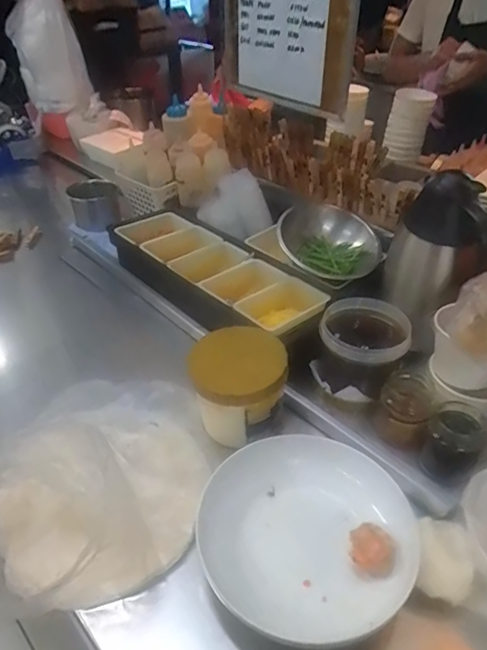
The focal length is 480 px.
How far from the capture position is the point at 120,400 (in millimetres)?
637

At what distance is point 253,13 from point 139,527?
2.712 feet

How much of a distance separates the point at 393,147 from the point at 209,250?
0.689 meters

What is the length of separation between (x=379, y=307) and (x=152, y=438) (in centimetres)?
35.6

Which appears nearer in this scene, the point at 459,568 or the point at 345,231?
the point at 459,568

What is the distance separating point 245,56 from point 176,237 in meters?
0.357

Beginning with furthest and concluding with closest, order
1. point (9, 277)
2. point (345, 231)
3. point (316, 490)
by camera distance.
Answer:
point (9, 277) > point (345, 231) > point (316, 490)

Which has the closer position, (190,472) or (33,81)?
(190,472)

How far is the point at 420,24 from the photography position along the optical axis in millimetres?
1492

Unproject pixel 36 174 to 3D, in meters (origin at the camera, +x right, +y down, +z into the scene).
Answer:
(-0.656, -0.479, 1.539)

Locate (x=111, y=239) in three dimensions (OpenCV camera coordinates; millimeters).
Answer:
(-272, -176, 999)

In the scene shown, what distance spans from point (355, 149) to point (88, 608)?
2.381 feet

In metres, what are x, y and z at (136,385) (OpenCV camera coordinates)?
(-0.145, 0.082, 0.655)

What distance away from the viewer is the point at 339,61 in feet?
2.423

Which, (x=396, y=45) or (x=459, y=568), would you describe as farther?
(x=396, y=45)

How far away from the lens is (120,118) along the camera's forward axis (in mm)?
1423

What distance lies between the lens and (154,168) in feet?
3.552

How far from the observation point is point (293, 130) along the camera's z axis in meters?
0.870

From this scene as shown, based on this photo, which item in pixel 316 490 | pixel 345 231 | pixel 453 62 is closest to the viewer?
pixel 316 490

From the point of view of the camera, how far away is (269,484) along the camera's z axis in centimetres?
56.8

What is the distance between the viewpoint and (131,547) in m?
0.498

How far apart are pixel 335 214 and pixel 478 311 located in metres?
0.312

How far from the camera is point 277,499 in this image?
22.14 inches
